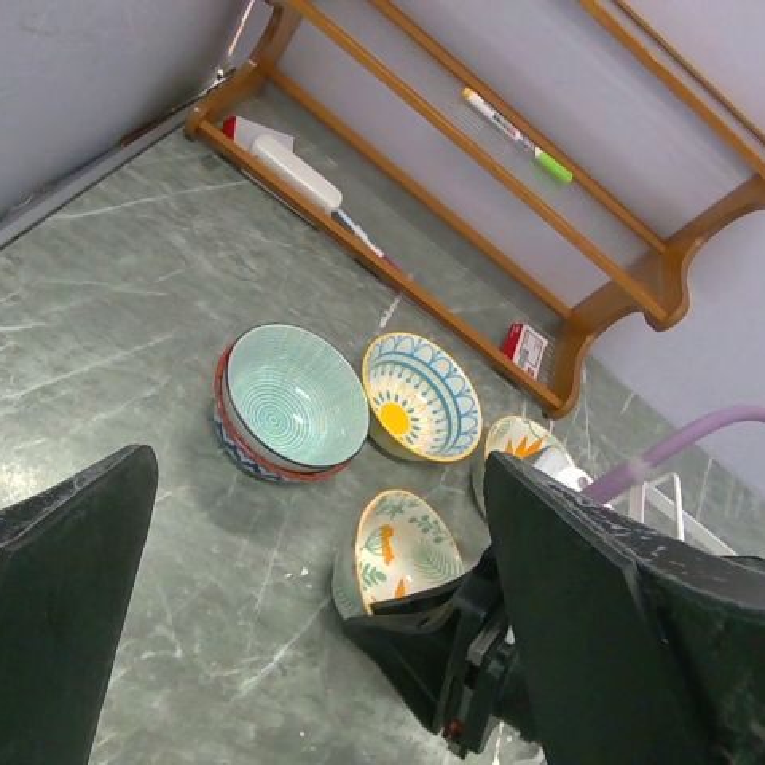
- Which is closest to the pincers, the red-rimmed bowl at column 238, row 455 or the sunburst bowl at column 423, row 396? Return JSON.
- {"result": "red-rimmed bowl"}
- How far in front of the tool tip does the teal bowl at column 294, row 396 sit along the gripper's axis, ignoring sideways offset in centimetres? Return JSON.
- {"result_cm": 20.9}
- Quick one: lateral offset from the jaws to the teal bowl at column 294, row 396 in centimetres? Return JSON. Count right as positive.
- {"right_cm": -2.5}
